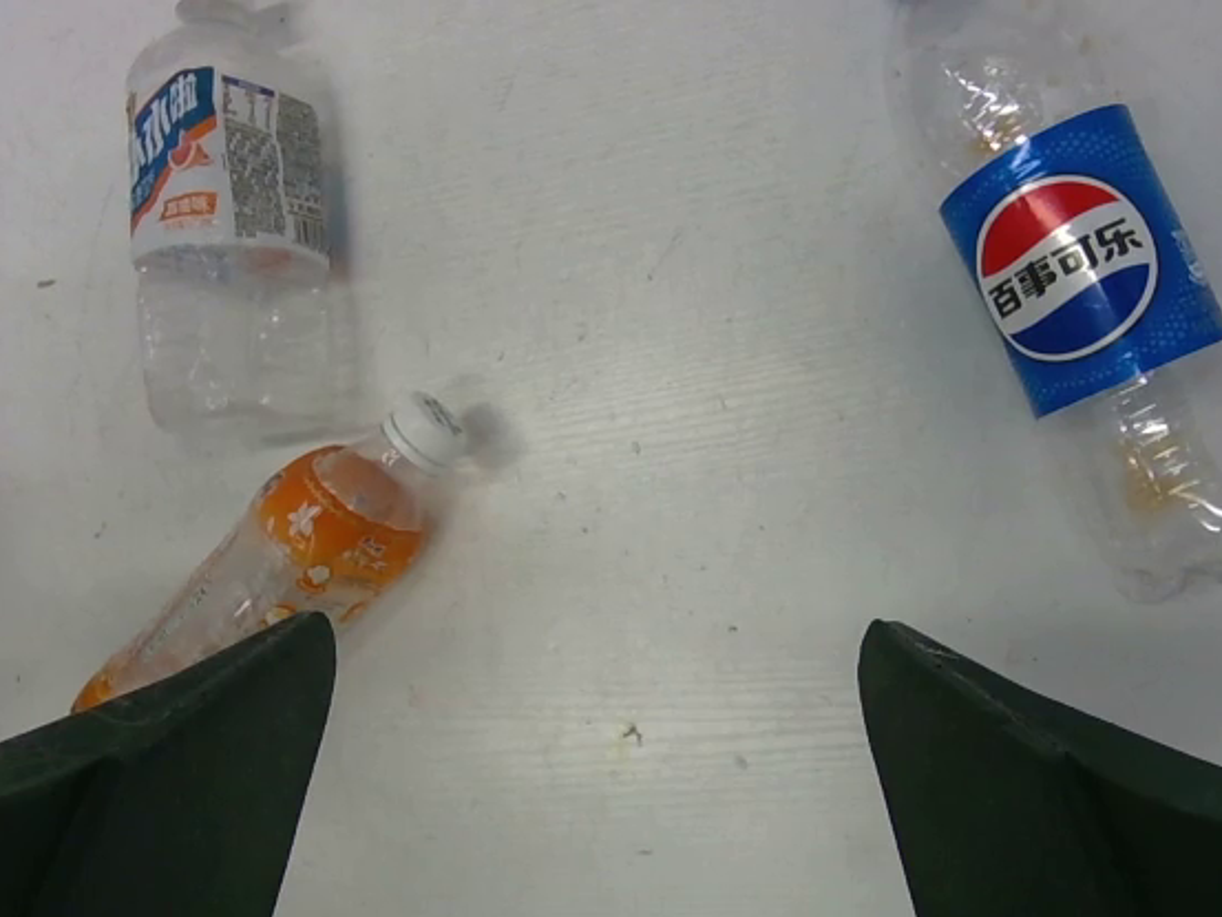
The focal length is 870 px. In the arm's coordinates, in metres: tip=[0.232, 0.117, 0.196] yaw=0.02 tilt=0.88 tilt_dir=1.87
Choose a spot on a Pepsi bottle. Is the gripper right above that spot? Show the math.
Pepsi bottle: pixel (1099, 308)
Going straight down, the gripper lands at: (762, 557)
Error right in the picture ≈ 0.107 m
Error up in the picture ≈ 0.080 m
Picture right, in the arm's axes = (cos(yaw), sin(yaw)) = (cos(0.02), sin(0.02)) = (1.000, 0.020)
Picture up, in the arm's axes = (-sin(yaw), cos(yaw)) = (-0.020, 1.000)
Move = error right · picture right + error up · picture up = 0.107 · (1.000, 0.020) + 0.080 · (-0.020, 1.000) = (0.105, 0.082) m
Target = tip + move = (0.232, 0.117) + (0.105, 0.082) = (0.337, 0.199) m
Distance to move = √(0.105² + 0.082²) = 0.133 m
Lined up (within 0.02 m)? 0.133 ≥ 0.02, so no
